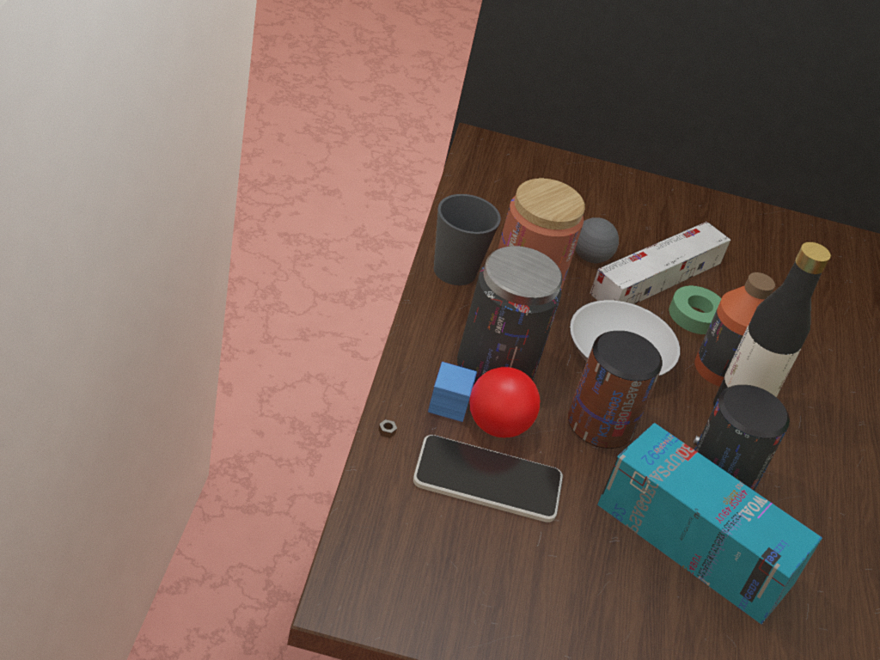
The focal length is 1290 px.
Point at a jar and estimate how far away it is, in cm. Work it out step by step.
Location: (510, 312)
Edges: (498, 367), (529, 249)
Size in pixels = √((529 - 498)² + (367 - 249)²) = 122 px
Real size ≈ 12.8 cm
Distance = focal length × real size / size in pixels = 1290 × 12.8 / 122 = 135.3 cm
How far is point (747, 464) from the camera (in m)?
1.30
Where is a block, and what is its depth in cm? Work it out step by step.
Location: (452, 391)
Edges: (445, 416), (459, 367)
Size in pixels = √((459 - 445)² + (416 - 367)²) = 51 px
Real size ≈ 5.3 cm
Distance = focal length × real size / size in pixels = 1290 × 5.3 / 51 = 134.1 cm
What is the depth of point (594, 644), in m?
1.18
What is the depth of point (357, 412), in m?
2.57
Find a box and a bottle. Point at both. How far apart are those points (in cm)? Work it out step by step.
Box: pixel (708, 522), depth ≈ 121.9 cm
Bottle: pixel (778, 326), depth ≈ 134.0 cm
Gap across the image ≈ 20.9 cm
Depth gap = 134.0 - 121.9 = 12.1 cm
Total distance = √(gap across the image² + depth gap²) = √(20.9² + 12.1²) = 24.1 cm
